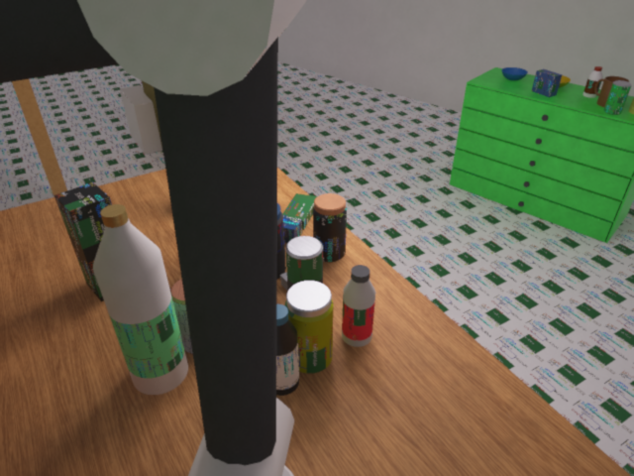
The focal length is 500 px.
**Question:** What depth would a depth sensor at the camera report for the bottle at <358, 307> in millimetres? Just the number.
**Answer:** 793

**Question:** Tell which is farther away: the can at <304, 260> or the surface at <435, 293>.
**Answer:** surface at <435, 293>

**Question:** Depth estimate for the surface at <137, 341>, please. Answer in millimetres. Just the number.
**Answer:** 700

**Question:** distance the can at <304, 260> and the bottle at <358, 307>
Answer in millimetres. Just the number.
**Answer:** 129

